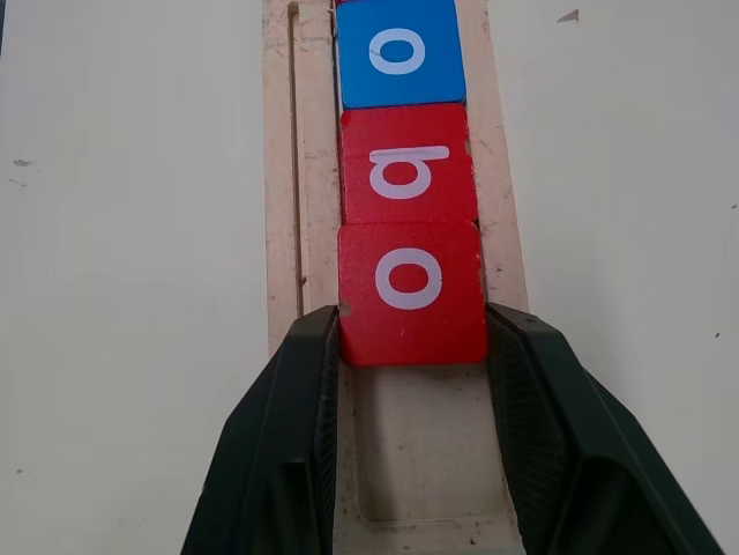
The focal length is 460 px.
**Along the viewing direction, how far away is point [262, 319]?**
Approx. 11.5 centimetres

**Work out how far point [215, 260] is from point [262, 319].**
Approx. 2.0 centimetres

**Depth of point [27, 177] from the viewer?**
Approx. 12.7 centimetres

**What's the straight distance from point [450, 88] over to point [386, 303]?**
Approx. 5.4 centimetres

